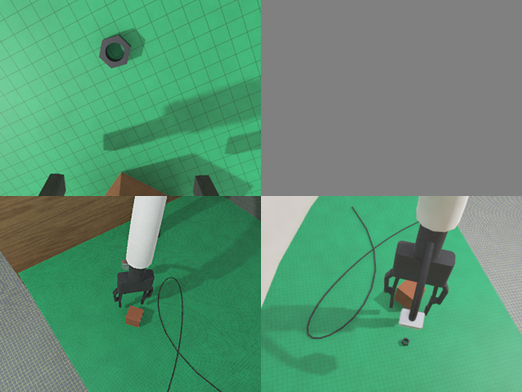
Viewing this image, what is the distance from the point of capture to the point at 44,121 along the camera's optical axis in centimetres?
14.6

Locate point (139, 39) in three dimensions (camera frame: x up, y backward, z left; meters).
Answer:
(0.033, -0.127, -0.005)

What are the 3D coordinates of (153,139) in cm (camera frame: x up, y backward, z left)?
(-2.8, -14.9, -1.5)

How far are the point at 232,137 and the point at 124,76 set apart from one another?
82 millimetres

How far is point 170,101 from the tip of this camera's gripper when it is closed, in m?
0.054

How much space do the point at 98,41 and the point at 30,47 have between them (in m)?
0.040

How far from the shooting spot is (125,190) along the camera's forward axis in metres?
0.144

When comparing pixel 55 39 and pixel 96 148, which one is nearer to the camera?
pixel 55 39

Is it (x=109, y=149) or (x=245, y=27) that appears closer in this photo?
(x=245, y=27)

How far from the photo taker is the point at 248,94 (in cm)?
13.7

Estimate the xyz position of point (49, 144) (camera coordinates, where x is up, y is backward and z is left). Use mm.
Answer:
(-32, -152, 55)

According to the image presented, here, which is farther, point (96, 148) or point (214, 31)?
point (96, 148)

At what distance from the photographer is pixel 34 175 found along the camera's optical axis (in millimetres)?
161

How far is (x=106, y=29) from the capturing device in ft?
0.412

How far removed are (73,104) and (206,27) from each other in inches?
3.59

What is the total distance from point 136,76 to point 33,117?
2.88 inches

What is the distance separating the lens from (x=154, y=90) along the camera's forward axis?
0.450 ft

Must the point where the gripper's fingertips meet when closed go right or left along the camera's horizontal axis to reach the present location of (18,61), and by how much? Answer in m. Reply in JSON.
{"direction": "left", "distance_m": 0.067}

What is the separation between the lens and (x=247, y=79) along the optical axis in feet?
0.438

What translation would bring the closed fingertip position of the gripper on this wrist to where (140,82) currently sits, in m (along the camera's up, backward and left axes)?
(0.058, -0.008, -0.007)

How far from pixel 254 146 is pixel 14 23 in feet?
0.550

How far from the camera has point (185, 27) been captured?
0.124 m

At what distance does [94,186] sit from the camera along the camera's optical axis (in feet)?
0.536

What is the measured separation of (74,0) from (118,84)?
0.173ft
